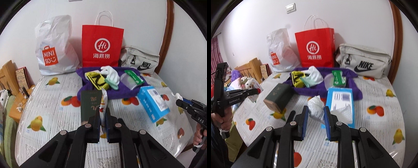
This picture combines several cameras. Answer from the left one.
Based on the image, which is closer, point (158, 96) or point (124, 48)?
point (158, 96)

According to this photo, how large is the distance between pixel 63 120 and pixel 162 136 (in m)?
0.376

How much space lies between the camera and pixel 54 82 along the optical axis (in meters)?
0.362

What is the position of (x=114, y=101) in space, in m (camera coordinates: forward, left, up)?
(0.318, -0.051, -0.049)

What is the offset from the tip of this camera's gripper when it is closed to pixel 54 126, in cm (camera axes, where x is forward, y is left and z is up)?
(7.7, 15.7, -8.7)

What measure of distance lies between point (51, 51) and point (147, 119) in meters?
0.516

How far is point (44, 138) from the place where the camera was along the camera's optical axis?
16.8cm

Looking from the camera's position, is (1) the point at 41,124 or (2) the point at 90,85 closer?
(1) the point at 41,124

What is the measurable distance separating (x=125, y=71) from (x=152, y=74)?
32.9 centimetres

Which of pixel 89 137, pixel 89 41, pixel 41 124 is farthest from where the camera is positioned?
pixel 89 41

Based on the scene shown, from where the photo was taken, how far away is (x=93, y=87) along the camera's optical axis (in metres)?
0.328

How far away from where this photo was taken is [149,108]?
26.9 centimetres

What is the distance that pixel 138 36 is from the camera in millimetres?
470

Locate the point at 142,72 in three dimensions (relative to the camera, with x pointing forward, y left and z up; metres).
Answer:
(0.523, -0.298, 0.128)

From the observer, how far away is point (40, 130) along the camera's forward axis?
0.590 ft

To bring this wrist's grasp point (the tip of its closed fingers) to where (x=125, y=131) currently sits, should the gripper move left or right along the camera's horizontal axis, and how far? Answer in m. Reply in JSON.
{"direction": "right", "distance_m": 0.022}

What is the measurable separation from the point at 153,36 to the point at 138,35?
0.167m

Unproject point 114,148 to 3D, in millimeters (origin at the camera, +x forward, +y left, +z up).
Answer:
(186, -37, -172)

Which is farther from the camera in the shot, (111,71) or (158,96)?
(111,71)

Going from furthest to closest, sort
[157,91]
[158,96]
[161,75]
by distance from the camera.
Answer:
[161,75] > [157,91] > [158,96]

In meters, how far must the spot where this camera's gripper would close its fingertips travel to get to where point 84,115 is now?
0.085

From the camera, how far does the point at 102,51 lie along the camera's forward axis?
1.367 ft

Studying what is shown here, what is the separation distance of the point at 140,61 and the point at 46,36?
561mm

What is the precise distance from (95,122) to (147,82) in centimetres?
49.2

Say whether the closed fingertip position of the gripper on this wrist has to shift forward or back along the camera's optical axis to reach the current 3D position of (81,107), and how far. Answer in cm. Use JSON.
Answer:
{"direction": "forward", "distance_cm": 8.2}

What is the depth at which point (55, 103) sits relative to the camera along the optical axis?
273mm

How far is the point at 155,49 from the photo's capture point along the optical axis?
1.829ft
